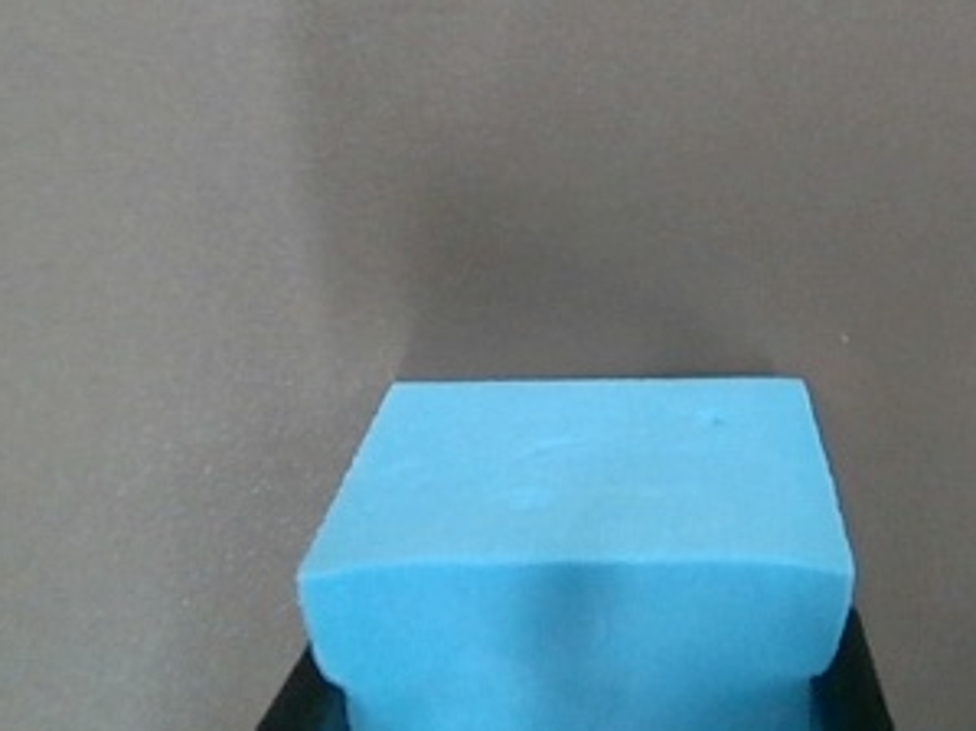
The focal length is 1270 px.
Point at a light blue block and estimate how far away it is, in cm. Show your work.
Pixel: (576, 592)
Endpoints: (334, 682), (807, 682)
Apparent size = 807 - 334 = 473 px
Actual size ≈ 5.1 cm
Depth = focal length * actual size / apparent size = 1270 * 5.1 / 473 = 13.7 cm
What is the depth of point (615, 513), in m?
0.140
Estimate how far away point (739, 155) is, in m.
0.185
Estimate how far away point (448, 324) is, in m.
0.187
